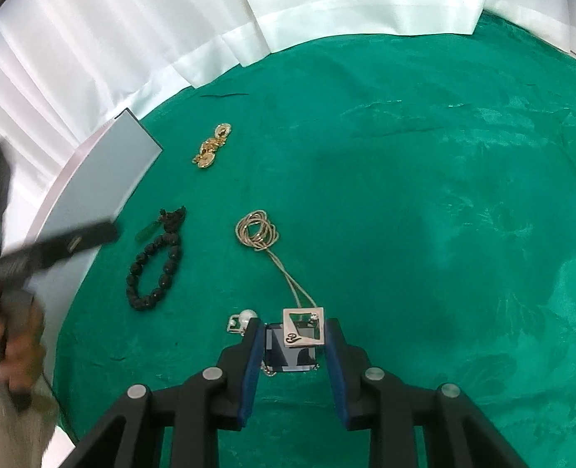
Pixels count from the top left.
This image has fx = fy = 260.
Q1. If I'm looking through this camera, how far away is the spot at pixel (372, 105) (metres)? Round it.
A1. 0.21m

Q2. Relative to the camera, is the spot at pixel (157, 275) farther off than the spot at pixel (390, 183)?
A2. yes

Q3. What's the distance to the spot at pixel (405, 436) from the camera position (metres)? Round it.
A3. 0.04m

